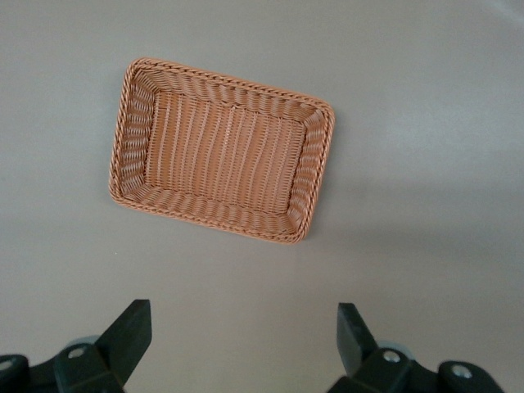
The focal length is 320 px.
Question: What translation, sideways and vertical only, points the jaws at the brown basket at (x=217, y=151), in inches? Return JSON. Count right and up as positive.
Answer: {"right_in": -3.0, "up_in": 4.5}

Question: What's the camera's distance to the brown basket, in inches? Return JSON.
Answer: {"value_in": 22.5}

